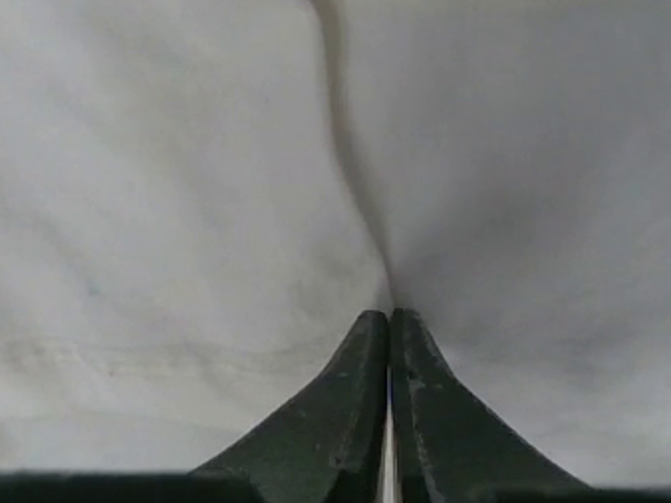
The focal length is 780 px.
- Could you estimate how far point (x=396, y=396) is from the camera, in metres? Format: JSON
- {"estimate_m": 0.10}
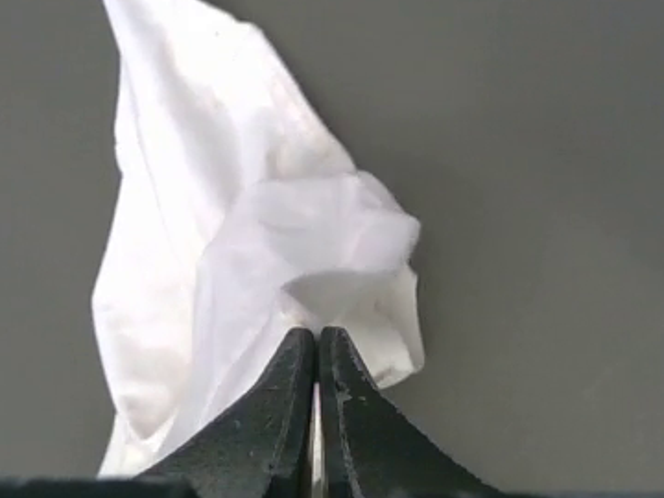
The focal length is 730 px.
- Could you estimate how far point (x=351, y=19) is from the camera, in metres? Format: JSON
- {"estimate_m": 0.43}
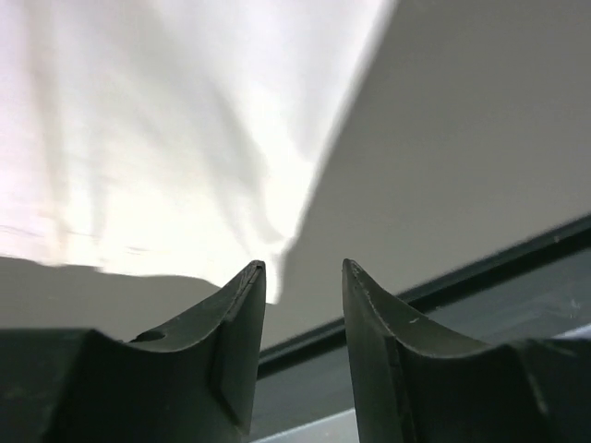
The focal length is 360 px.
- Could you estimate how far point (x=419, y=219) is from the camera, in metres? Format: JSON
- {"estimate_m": 0.23}
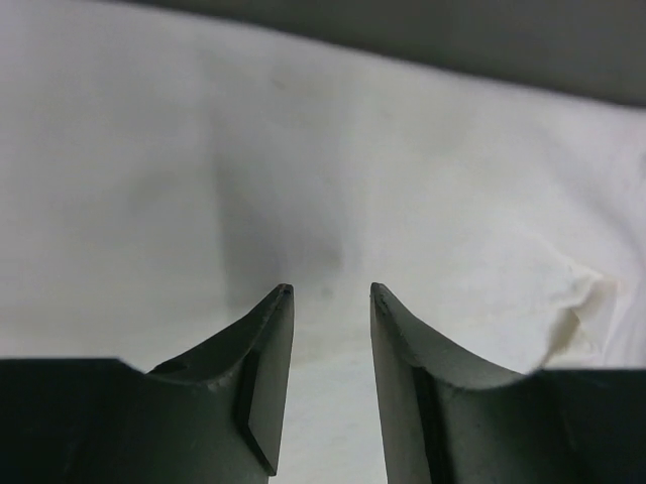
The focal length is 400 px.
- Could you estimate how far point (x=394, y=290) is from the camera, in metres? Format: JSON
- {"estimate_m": 0.18}
